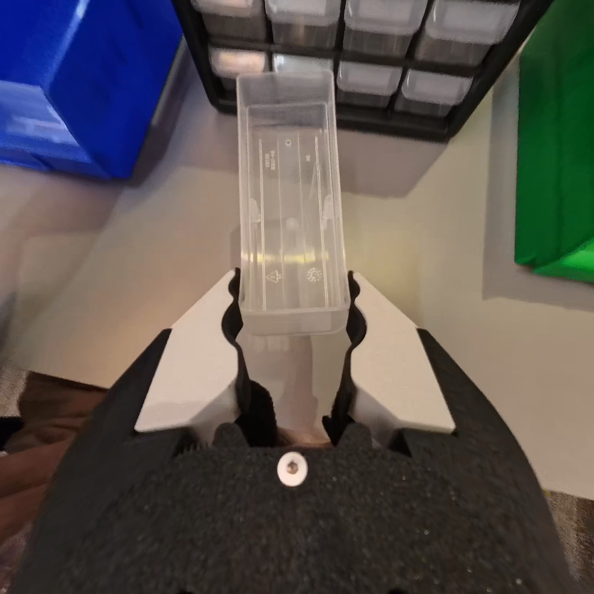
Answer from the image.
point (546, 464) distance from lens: 0.210 meters
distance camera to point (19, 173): 0.278 meters
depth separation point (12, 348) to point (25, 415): 0.050 meters
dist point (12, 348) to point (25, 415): 0.110 meters
